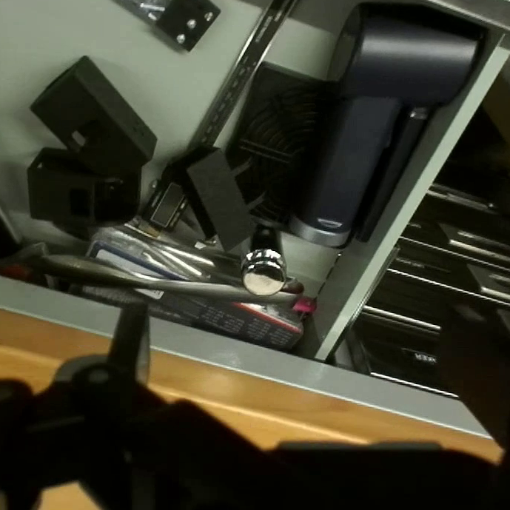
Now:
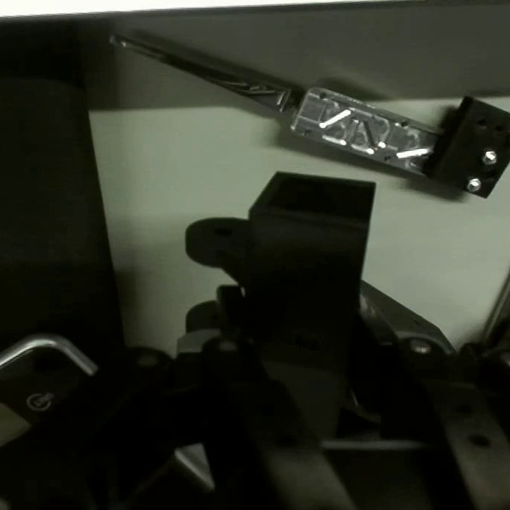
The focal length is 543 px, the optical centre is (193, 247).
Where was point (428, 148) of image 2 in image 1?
[162, 7]
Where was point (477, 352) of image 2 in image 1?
[176, 161]
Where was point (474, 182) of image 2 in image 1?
[180, 37]
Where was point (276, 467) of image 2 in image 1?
on the gripper
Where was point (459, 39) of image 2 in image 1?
out of view
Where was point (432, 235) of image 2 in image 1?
[161, 70]
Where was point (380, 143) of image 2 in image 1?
out of view
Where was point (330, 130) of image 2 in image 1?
out of view
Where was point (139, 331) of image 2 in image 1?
out of view
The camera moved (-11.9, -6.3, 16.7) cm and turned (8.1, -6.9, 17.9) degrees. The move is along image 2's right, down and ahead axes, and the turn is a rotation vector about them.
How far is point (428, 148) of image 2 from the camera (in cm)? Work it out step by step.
Match in image 1: (162, 7)
Lens distortion: small
Without the rotation = (162, 7) rotated by (-8.1, 6.9, -17.9) degrees = (170, 104)
Parallax in x = 170 − 428 = -258 px
Pixels from centre = 170 − 193 = -23 px
Depth = (focal length × move right − pixels from centre × move ahead) / parallax = (543 × (-11.9) − (-23) × 16.7) / (-258) = (-6461.7 − (-384.1)) / (-258) = -6077.6 / (-258) = 23.6 cm
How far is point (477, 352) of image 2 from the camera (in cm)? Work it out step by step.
Match in image 1: (176, 161)
Lens distortion: small
Without the rotation = (176, 161) rotated by (-8.1, 6.9, -17.9) degrees = (227, 236)
Parallax in x = 227 − 477 = -250 px
Pixels from centre = 227 − 193 = 34 px
Depth = (focal length × move right − pixels from centre × move ahead) / parallax = (543 × (-11.9) − 34 × 16.7) / (-250) = (-6461.7 − 567.8) / (-250) = -7029.5 / (-250) = 28.1 cm
